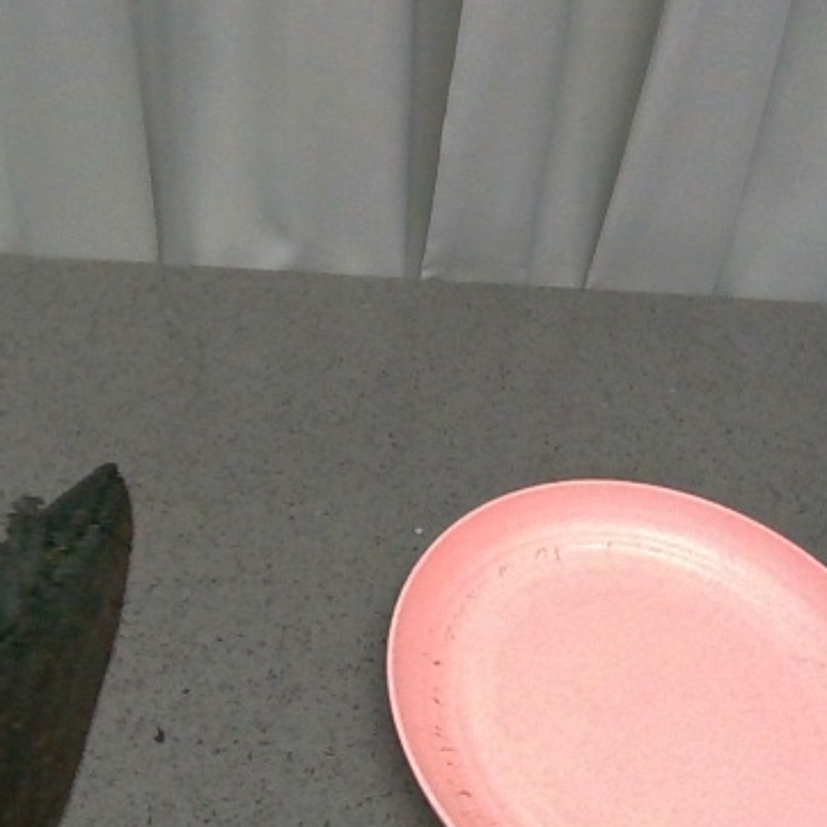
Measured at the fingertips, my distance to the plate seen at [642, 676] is 35 cm.
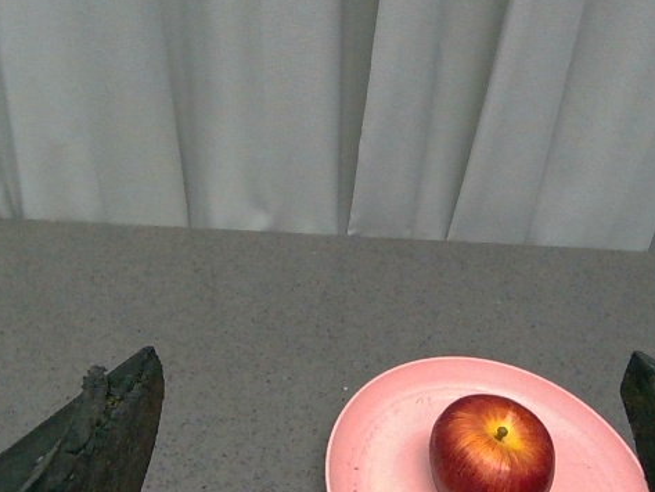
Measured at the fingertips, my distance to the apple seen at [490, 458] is 27 cm.
